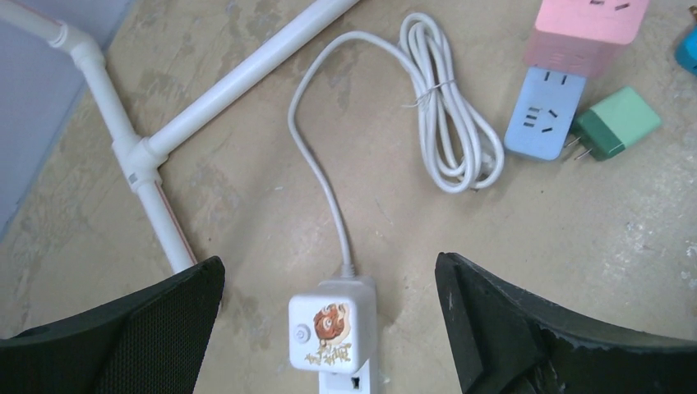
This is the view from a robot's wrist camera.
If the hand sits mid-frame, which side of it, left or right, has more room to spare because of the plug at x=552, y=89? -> left
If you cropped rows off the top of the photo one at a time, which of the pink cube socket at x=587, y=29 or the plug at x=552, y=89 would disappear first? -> the pink cube socket
